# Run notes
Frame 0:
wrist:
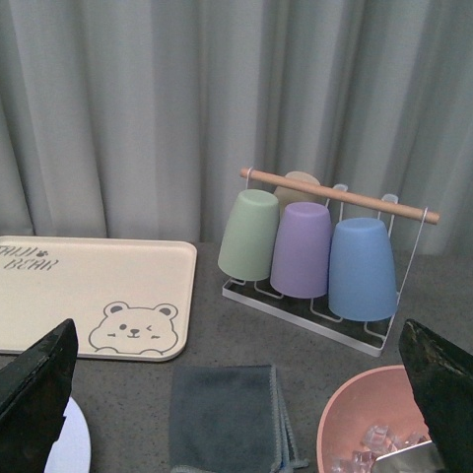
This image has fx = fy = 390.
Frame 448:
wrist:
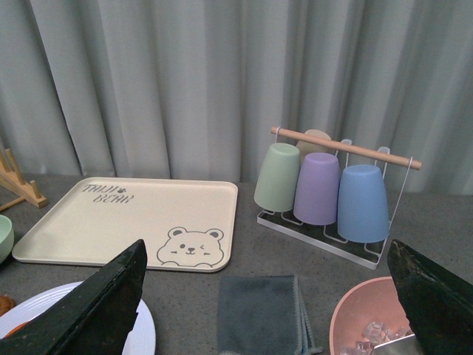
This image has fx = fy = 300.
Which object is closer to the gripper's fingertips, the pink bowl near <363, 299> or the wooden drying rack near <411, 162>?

The pink bowl

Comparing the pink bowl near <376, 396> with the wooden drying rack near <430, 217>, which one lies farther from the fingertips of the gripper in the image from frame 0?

The wooden drying rack

